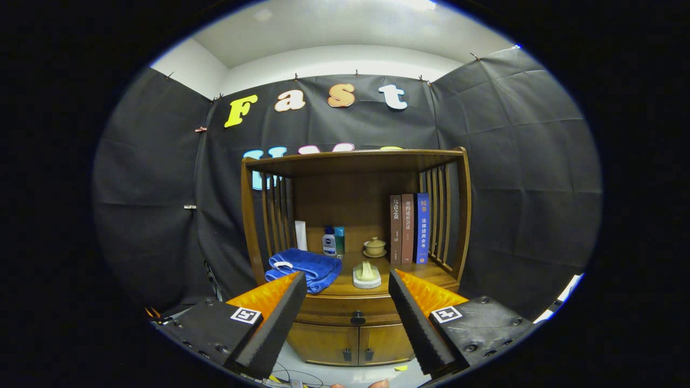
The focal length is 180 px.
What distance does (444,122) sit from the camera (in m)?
1.078

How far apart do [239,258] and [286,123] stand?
3.920 ft

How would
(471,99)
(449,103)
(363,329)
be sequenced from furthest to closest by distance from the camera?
(449,103) > (471,99) > (363,329)

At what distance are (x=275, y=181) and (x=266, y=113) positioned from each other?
90.1 cm

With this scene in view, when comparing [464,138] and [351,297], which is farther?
[464,138]

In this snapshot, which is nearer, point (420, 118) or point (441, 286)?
point (441, 286)

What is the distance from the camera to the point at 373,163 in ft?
1.635

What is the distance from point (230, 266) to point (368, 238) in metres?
1.139

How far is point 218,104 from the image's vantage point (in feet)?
3.419

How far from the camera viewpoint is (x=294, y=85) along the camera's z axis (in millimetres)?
1104

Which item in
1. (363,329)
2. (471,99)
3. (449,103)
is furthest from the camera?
(449,103)

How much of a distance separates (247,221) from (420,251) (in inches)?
20.69

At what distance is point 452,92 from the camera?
37.56 inches

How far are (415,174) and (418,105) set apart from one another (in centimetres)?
88.6

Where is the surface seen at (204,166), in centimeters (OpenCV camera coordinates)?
(-114.5, -31.2, 102.4)

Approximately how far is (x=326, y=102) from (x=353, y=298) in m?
1.347

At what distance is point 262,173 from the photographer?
49.9cm

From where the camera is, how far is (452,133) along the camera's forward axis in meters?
1.024

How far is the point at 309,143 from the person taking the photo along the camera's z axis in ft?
3.580

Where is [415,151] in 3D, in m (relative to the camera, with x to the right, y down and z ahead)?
(0.156, -0.133, 0.375)

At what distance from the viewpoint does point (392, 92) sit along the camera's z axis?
1.123 metres

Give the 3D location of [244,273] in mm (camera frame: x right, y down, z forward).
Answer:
(-807, 644, 1086)

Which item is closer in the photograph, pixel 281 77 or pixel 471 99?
pixel 471 99
